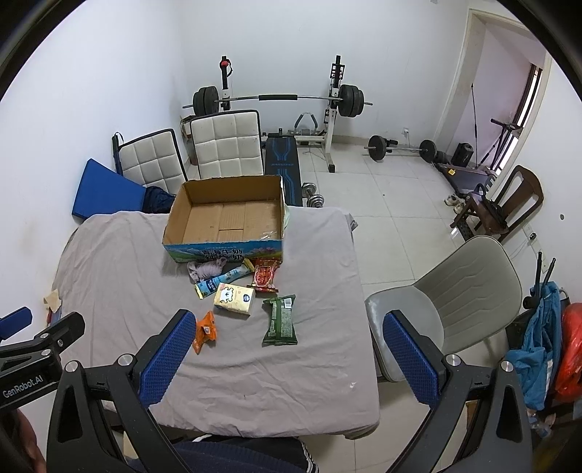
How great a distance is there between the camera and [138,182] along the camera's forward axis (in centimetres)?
109.4

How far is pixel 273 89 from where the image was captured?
1.778 metres

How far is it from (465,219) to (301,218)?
189.1 cm

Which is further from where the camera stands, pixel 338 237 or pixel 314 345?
pixel 338 237

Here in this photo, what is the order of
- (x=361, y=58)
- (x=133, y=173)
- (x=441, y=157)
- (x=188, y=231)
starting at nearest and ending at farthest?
(x=188, y=231) < (x=133, y=173) < (x=361, y=58) < (x=441, y=157)

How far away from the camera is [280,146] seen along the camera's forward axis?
1.943 m

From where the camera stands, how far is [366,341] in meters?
0.568

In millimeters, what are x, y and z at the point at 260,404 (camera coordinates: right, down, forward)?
(-81, 410, 470)

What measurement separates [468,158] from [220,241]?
3035 mm

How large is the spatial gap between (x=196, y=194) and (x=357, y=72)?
195.8cm

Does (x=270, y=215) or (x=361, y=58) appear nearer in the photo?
(x=270, y=215)

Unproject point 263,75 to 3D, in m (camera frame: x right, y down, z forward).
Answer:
(-0.268, -1.587, 1.652)

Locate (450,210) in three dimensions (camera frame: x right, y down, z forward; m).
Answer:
(1.627, -0.356, 1.858)

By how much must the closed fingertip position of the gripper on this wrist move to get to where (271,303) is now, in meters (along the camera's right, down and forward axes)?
(-0.057, 0.127, 0.491)

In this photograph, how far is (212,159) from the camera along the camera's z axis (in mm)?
1208

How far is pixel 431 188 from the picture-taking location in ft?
6.615

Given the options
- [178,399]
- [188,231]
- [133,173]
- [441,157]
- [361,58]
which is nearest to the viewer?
[178,399]

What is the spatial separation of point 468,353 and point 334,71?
2433mm

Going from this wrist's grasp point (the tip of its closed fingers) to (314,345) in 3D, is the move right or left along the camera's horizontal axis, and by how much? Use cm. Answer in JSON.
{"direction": "right", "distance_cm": 6.0}

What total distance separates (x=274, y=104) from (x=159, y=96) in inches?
43.41

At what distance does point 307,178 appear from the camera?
200.1cm

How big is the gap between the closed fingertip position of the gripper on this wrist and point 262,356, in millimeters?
502

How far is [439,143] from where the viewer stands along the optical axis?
6.979 feet

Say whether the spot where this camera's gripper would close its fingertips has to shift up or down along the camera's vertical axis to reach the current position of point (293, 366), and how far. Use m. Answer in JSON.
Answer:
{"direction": "down", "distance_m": 0.285}

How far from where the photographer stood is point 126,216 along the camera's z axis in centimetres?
79.1

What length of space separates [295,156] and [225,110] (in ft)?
2.598

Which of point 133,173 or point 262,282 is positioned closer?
point 262,282
